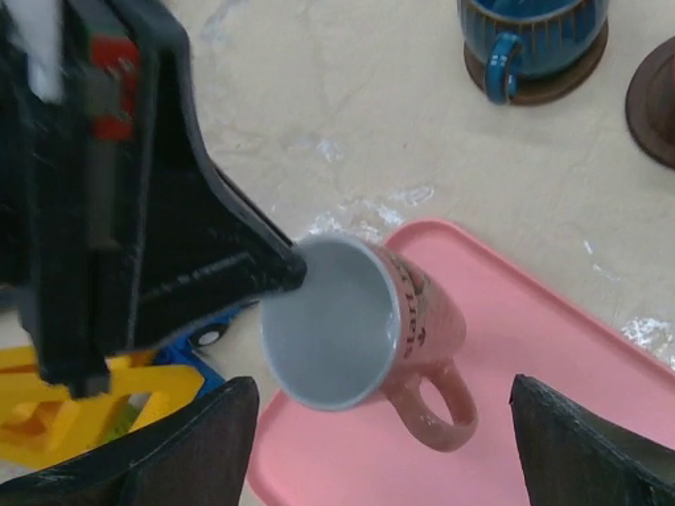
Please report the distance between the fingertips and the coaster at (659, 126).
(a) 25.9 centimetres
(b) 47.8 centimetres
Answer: (a)
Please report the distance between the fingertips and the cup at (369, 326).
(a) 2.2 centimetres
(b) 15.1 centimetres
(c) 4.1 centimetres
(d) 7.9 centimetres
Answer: (d)
